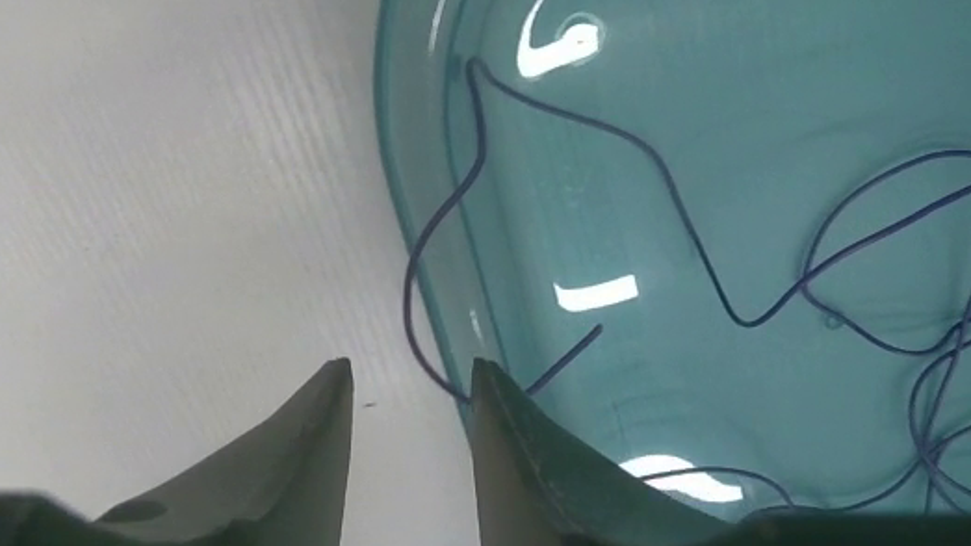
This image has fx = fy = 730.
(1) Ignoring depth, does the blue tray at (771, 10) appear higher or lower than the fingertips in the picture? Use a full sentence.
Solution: In the picture, the blue tray at (771, 10) appears higher than the fingertips.
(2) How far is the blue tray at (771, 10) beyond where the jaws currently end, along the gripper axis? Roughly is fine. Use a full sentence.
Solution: Projected onto the approach axis, the distance from the fingertips to the blue tray comes to 12 cm.
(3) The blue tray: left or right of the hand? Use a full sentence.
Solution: To reach the blue tray, the hand has to go right.
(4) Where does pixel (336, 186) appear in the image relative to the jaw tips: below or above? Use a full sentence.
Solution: Pixel (336, 186) appears above the jaw tips in the image.
